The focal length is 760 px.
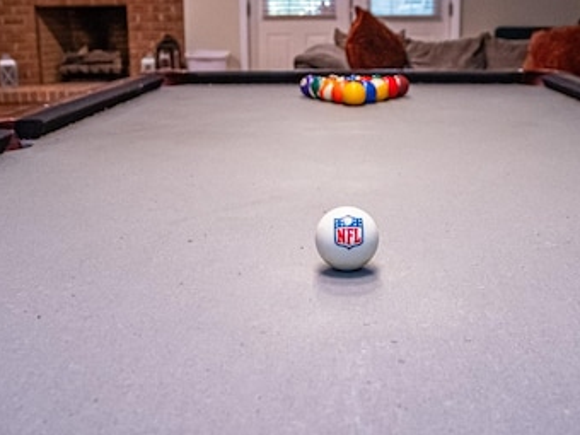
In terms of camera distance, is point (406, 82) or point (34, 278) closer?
point (34, 278)

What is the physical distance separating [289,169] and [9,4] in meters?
6.25

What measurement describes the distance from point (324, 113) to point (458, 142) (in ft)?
2.26

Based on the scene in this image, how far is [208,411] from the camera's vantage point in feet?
2.12

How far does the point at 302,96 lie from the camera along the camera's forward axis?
3017 millimetres

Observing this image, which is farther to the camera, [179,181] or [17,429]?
[179,181]

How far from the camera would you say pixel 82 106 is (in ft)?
7.76

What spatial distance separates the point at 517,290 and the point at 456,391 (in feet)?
0.92

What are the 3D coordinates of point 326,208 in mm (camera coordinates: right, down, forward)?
(65, -15, 1320)

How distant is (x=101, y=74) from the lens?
7.33m

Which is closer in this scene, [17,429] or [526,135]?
[17,429]

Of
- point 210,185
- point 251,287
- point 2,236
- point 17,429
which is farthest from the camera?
point 210,185

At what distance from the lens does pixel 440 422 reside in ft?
2.03

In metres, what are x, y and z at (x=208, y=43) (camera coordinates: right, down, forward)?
(-0.73, -1.58, 6.97)

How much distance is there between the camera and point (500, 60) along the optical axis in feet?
17.9

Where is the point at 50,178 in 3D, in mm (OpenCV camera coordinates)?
(-481, -80, 1585)

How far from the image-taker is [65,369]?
2.41 ft

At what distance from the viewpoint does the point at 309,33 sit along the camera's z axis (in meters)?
6.91

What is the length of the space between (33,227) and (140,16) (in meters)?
6.11

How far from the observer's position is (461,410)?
2.08ft

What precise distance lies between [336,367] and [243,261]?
35 centimetres

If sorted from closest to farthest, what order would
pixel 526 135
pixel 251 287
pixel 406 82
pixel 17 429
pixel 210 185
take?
pixel 17 429, pixel 251 287, pixel 210 185, pixel 526 135, pixel 406 82

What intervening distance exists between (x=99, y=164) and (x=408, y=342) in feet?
3.67
